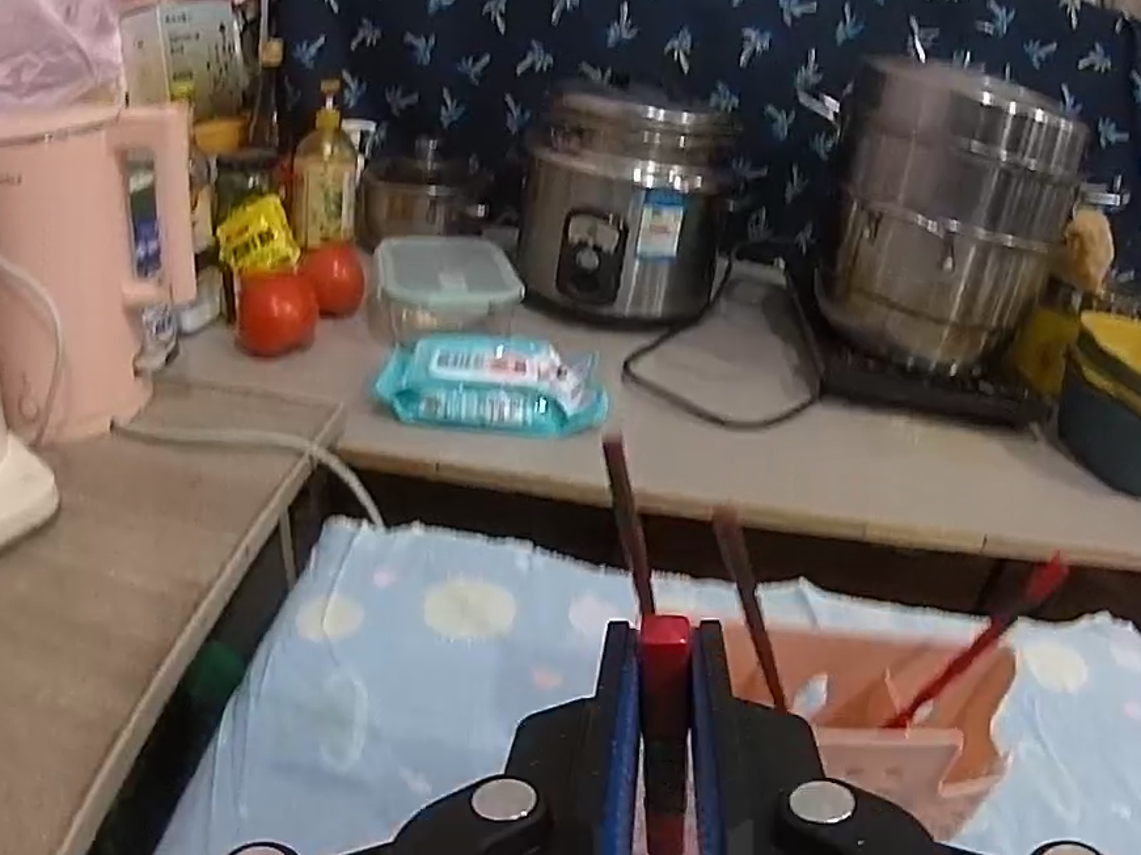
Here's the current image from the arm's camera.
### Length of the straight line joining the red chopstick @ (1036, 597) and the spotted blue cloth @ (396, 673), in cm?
Straight line: 35.2 centimetres.

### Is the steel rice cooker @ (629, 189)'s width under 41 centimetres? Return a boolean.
True

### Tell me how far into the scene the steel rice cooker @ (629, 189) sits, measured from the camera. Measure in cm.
About 82.5 centimetres.

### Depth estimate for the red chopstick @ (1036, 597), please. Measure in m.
Its depth is about 0.311 metres.

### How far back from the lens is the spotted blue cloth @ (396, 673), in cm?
I'd estimate 44.5 centimetres.

